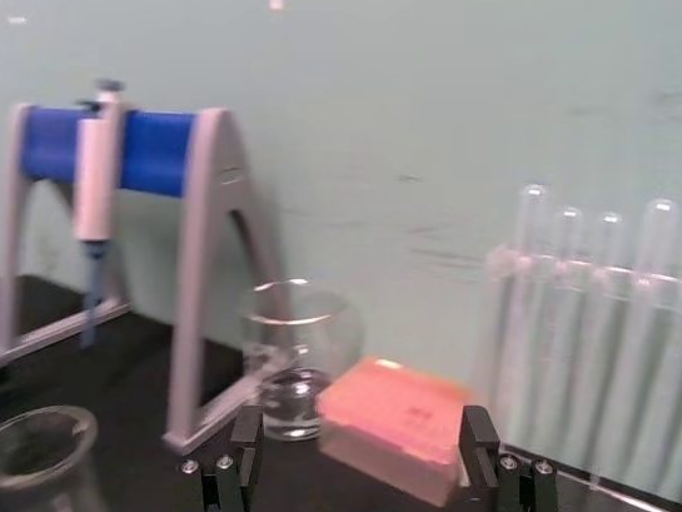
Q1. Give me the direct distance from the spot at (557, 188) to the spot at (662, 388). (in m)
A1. 0.160 metres

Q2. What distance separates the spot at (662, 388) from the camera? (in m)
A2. 0.345 metres

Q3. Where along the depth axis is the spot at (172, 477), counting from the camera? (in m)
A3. 0.383 metres

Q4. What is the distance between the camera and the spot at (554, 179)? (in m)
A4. 0.348 metres

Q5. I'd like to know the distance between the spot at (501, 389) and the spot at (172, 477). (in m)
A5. 0.275 metres

